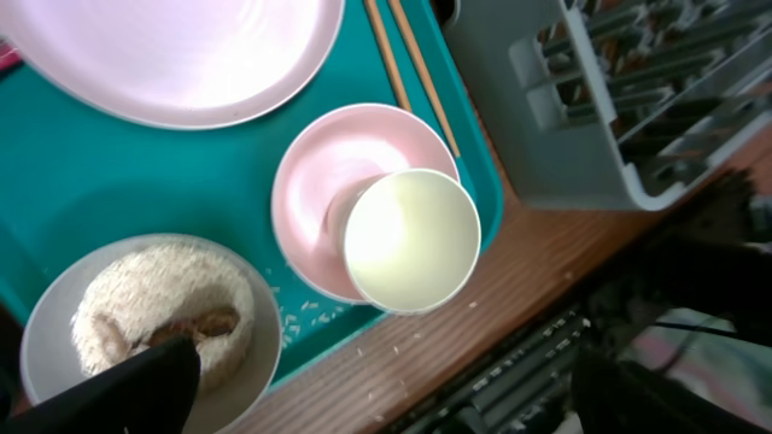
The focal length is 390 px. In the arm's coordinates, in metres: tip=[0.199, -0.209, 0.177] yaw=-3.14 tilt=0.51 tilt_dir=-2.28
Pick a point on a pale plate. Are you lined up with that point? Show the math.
Pale plate: pixel (181, 64)
Going straight down, the gripper lands at: (299, 255)
Error right in the image ≈ -0.065 m
Error up in the image ≈ 0.113 m
Image right, in the arm's axes = (cos(yaw), sin(yaw)) = (cos(-3.14), sin(-3.14)) = (-1.000, -0.002)
Image up, in the arm's axes = (-sin(yaw), cos(yaw)) = (0.002, -1.000)
Move = error right · image right + error up · image up = -0.065 · (-1.000, -0.002) + 0.113 · (0.002, -1.000) = (0.065, -0.113) m
Target = tip + move = (0.199, -0.209) + (0.065, -0.113) = (0.264, -0.322) m
Length of the move = √(0.065² + (-0.113)²) = 0.130 m
Lined up (within 0.02 m)? 0.130 ≥ 0.02, so no
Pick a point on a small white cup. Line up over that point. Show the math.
Small white cup: pixel (427, 259)
Going straight down, the gripper lands at: (299, 255)
Error right in the image ≈ 0.074 m
Error up in the image ≈ -0.003 m
Image right, in the arm's axes = (cos(yaw), sin(yaw)) = (cos(-3.14), sin(-3.14)) = (-1.000, -0.002)
Image up, in the arm's axes = (-sin(yaw), cos(yaw)) = (0.002, -1.000)
Move = error right · image right + error up · image up = 0.074 · (-1.000, -0.002) + (-0.003) · (0.002, -1.000) = (-0.074, 0.003) m
Target = tip + move = (0.199, -0.209) + (-0.074, 0.003) = (0.125, -0.206) m
Length of the move = √((-0.074)² + 0.003²) = 0.074 m
Lined up before the move (within 0.02 m)? 0.074 ≥ 0.02, so no
